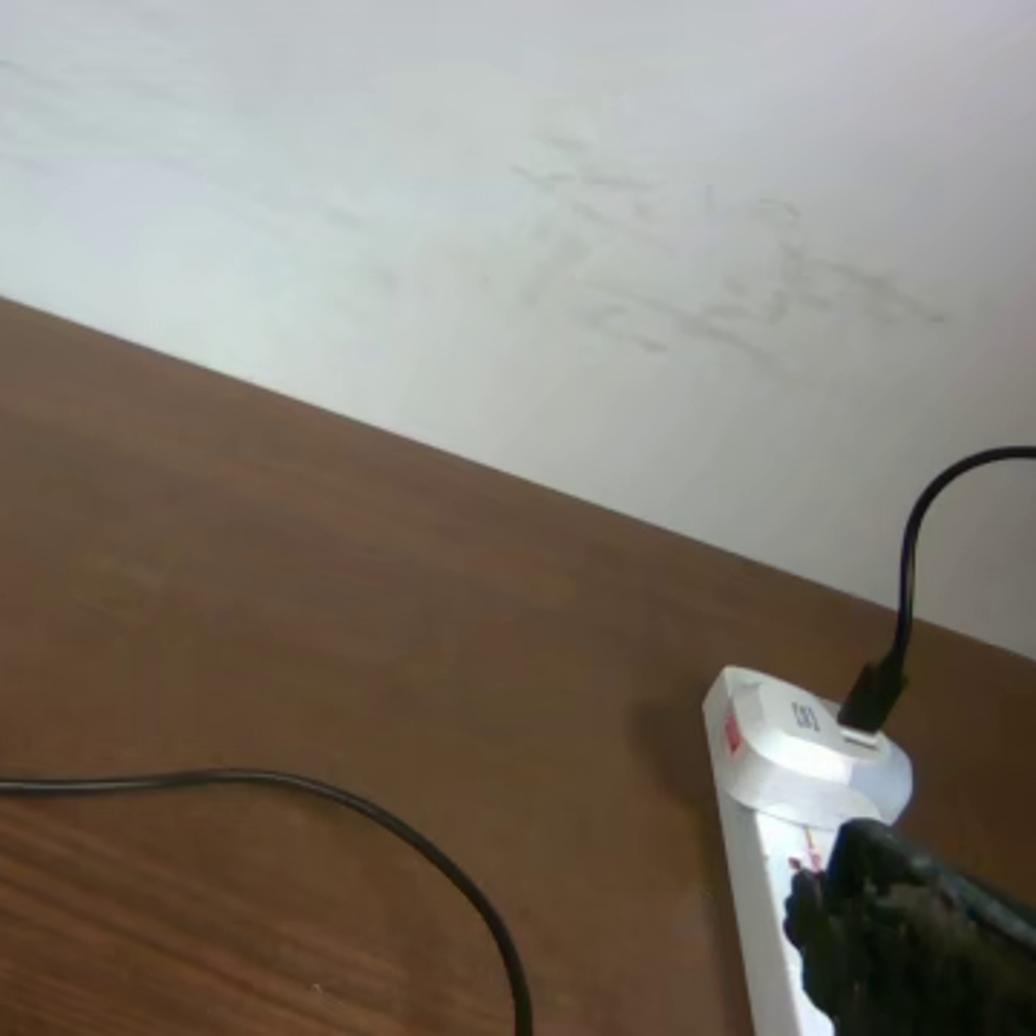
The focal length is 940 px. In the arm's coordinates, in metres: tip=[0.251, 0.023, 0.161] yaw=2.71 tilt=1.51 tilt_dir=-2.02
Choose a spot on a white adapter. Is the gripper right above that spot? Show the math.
White adapter: at (818, 732)
Going straight down, the gripper lands: below the picture
Offset right in the picture ≈ 0.203 m
Offset up in the picture ≈ 0.207 m
Picture right, in the arm's axes = (cos(yaw), sin(yaw)) = (cos(2.71), sin(2.71)) = (-0.908, 0.418)
Picture up, in the arm's axes = (-sin(yaw), cos(yaw)) = (-0.418, -0.908)
Move = offset right × picture right + offset up × picture up = 0.203 × (-0.908, 0.418) + 0.207 × (-0.418, -0.908) = (-0.271, -0.103) m
New position = tip + move = (0.251, 0.023) + (-0.271, -0.103) = (-0.020, -0.080) m
Distance to move = √((-0.271)² + (-0.103)²) = 0.290 m
Lined up (within 0.02 m)? 0.290 ≥ 0.02, so no
